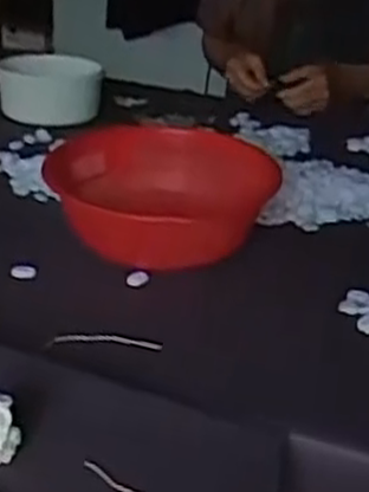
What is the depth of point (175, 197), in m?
0.88
